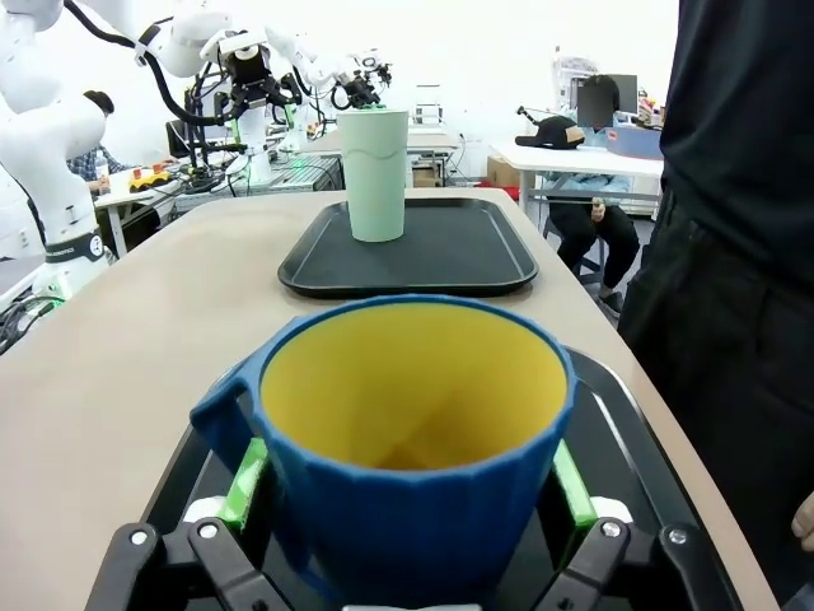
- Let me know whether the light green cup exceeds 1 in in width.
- Yes.
